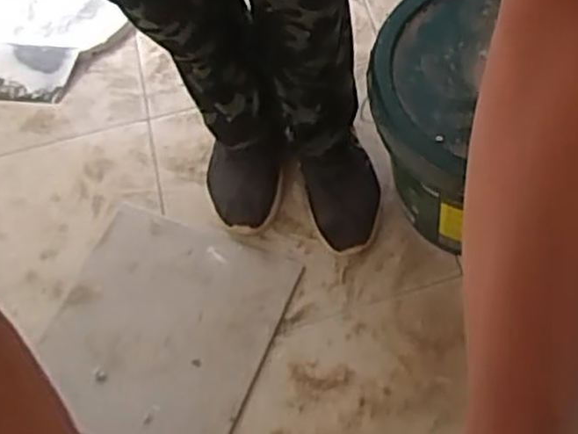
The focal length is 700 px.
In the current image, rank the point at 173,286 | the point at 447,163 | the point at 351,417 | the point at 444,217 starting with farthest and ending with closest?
the point at 173,286 > the point at 351,417 > the point at 444,217 > the point at 447,163

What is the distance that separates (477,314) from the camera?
0.944 ft

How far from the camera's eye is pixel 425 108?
2.655ft

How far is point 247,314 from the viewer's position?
43.21 inches

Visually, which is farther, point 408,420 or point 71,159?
point 71,159

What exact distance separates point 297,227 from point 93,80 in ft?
1.585

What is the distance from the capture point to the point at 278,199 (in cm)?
115.7

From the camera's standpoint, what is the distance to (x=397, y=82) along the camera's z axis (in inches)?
32.38

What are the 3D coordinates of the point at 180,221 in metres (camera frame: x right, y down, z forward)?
(-0.165, 0.002, 1.188)

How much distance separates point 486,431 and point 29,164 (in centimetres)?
110.5

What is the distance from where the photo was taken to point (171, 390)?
3.509 ft

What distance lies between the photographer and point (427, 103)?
813 mm

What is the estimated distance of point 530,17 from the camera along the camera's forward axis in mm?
262

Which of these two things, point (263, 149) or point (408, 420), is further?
point (263, 149)

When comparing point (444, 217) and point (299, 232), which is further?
point (299, 232)

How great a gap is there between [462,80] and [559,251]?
23.51 inches

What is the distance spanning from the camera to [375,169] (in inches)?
44.53

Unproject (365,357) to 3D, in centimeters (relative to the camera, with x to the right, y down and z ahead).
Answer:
(11.7, 20.0, 105.5)

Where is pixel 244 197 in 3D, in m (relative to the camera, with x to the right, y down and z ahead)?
(-0.063, -0.034, 1.118)

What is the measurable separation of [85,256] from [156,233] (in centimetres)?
10.5

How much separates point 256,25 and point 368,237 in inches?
14.55

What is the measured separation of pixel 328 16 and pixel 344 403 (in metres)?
0.541

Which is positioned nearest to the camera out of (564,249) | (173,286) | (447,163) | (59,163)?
(564,249)
